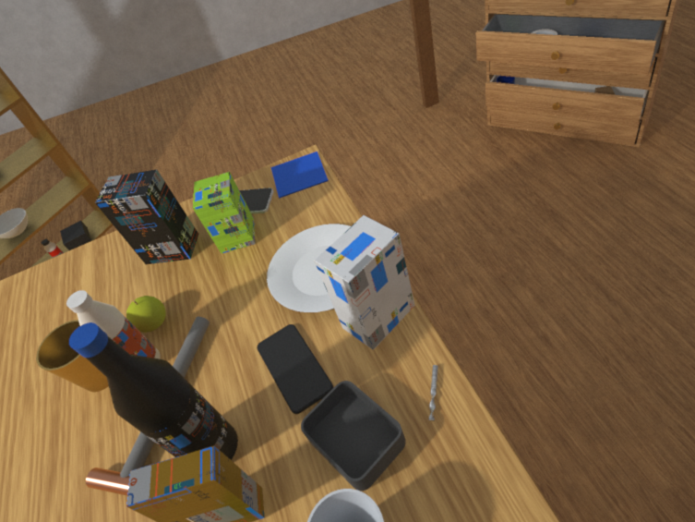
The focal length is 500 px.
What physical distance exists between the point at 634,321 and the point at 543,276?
0.300 meters

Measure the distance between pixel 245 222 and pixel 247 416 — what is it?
366 millimetres

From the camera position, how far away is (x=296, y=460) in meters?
0.681

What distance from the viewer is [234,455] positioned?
70.5cm

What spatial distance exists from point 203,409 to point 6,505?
1.205 feet

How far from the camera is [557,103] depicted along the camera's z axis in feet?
6.354

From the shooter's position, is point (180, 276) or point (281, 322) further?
point (180, 276)

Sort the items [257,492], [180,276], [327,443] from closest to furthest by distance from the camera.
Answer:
[257,492] < [327,443] < [180,276]

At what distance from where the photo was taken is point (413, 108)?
2.475 meters

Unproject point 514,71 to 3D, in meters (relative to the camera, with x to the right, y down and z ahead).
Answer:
(0.665, -0.754, 1.990)

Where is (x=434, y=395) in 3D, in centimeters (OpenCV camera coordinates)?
(11.8, 18.4, 68.7)

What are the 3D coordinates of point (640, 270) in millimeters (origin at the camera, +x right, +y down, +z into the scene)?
(946, 30, 1615)

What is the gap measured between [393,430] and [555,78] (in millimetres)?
1725

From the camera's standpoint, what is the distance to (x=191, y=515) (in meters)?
0.586

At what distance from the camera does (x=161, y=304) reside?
0.875 m

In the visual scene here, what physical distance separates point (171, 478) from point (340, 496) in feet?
0.603

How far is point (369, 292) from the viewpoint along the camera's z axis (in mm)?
684

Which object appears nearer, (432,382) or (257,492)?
(257,492)

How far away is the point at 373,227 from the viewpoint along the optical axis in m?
0.690

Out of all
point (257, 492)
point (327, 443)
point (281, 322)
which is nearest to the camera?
point (257, 492)

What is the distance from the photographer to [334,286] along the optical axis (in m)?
0.689

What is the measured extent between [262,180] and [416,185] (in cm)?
113.0
